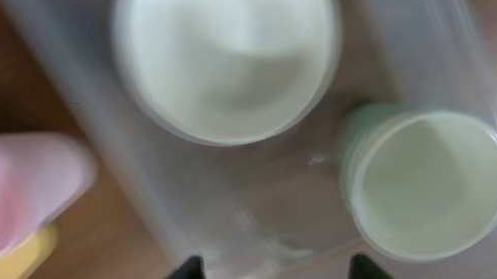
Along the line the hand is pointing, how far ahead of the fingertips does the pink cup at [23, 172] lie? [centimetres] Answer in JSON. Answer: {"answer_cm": 10.4}
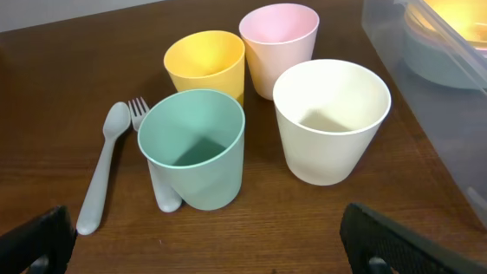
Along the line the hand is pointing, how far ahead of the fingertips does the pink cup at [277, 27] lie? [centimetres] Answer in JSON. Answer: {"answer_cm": 25.2}
